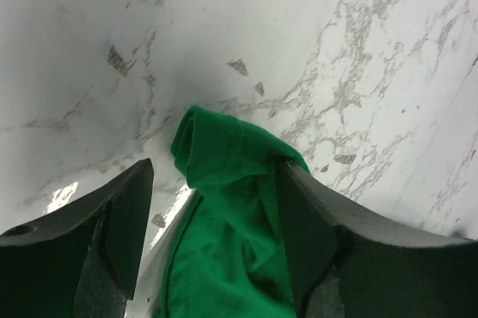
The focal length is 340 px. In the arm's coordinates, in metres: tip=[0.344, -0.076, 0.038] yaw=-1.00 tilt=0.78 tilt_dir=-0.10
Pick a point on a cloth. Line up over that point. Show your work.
Cloth: pixel (228, 262)
Going straight down, the gripper lands at: (212, 167)
Offset right in the image ≈ 0.027 m
Offset up in the image ≈ -0.079 m
Image right, in the arm's axes = (cos(yaw), sin(yaw)) = (cos(-1.00), sin(-1.00)) = (0.540, -0.841)
Image up, in the arm's axes = (-sin(yaw), cos(yaw)) = (0.841, 0.540)
Move = offset right × image right + offset up × image up = 0.027 × (0.540, -0.841) + (-0.079) × (0.841, 0.540) = (-0.052, -0.065) m
Goal = tip + move = (0.344, -0.076) + (-0.052, -0.065) = (0.292, -0.141) m
Distance to move = √((-0.052)² + (-0.065)²) = 0.083 m
Lined up already (within 0.02 m)? 0.083 ≥ 0.02, so no
